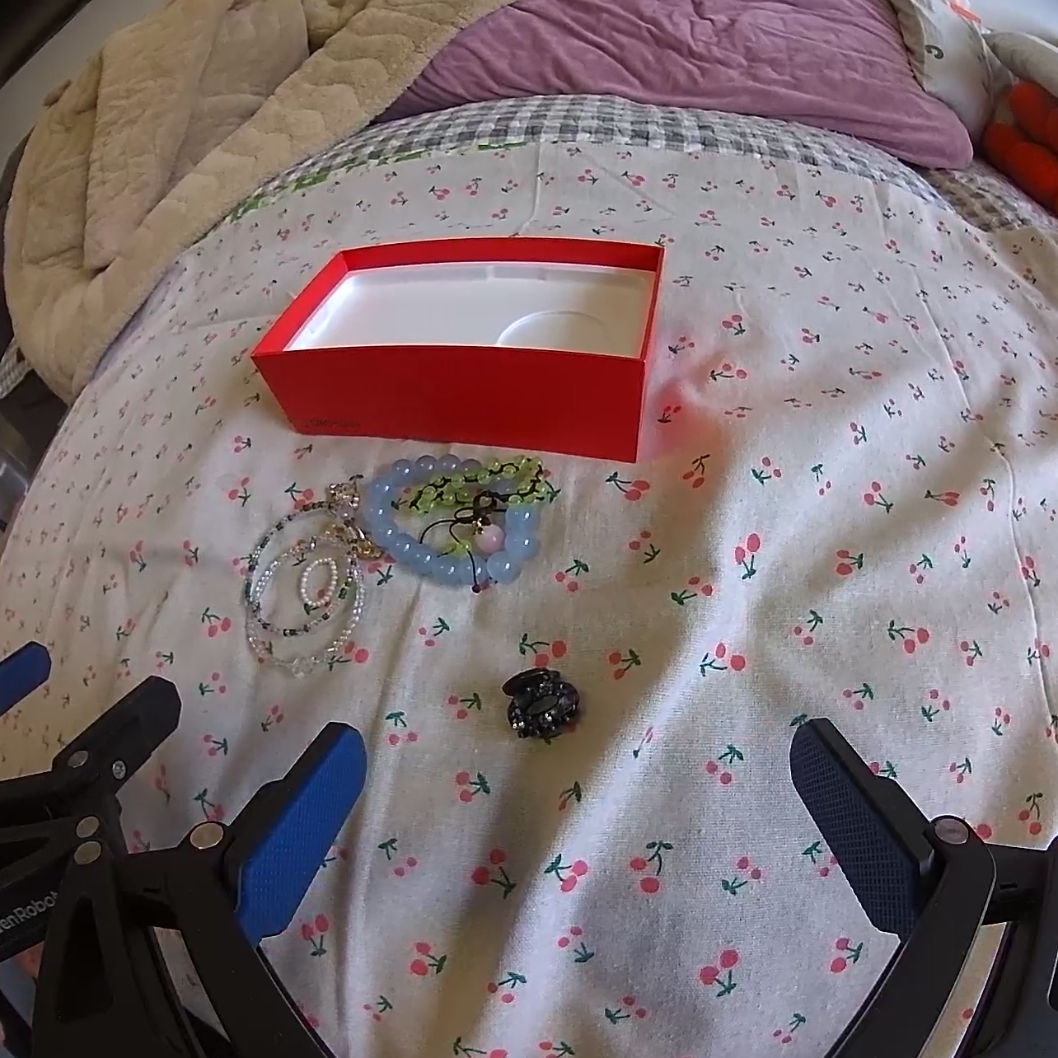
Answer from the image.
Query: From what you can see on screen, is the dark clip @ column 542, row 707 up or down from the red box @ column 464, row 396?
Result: down
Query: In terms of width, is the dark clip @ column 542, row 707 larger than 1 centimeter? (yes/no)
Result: Yes
